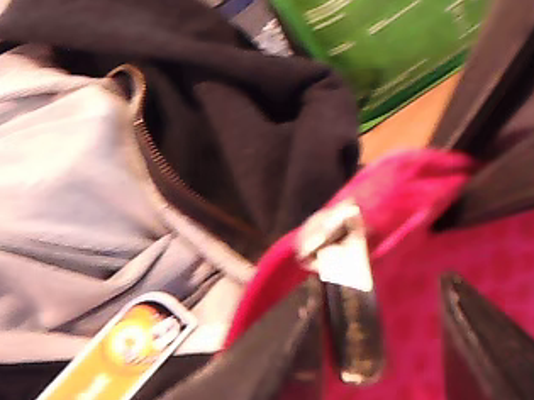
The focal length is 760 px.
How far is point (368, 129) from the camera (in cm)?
52.5
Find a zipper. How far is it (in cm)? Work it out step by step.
Location: (333, 244)
Edges: (324, 210), (359, 384)
Span in pixels = sqrt((359 - 324)^2 + (384 - 210)^2) = 177 px
Physical span: about 2.8 cm
Distance = focal length * physical span / span in pixels = 760 * 2.8 / 177 = 12.0 cm
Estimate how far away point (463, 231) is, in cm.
14.8
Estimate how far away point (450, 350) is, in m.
0.118
